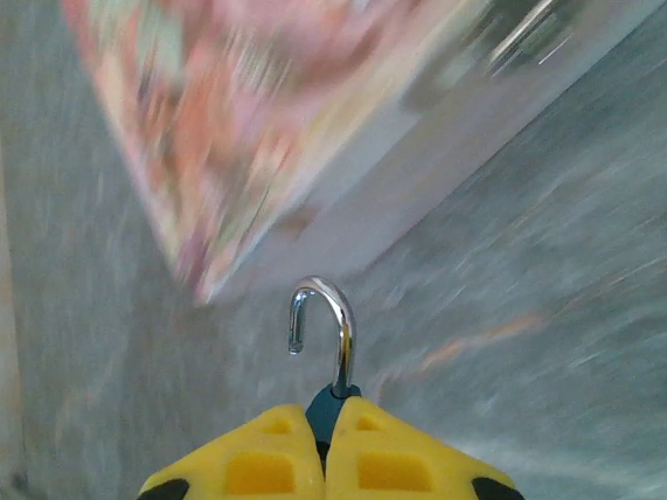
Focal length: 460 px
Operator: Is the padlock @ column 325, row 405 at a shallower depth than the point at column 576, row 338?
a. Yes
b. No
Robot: a
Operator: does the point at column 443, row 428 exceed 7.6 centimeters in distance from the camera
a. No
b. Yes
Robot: b
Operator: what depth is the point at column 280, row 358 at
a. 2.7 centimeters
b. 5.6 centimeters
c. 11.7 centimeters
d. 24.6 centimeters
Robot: d
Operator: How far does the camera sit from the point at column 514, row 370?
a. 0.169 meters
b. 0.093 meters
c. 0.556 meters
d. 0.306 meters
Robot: a
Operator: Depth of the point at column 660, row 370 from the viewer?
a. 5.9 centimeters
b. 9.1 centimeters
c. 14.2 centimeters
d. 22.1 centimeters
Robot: c
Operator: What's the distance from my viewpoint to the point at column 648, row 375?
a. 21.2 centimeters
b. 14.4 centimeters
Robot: b
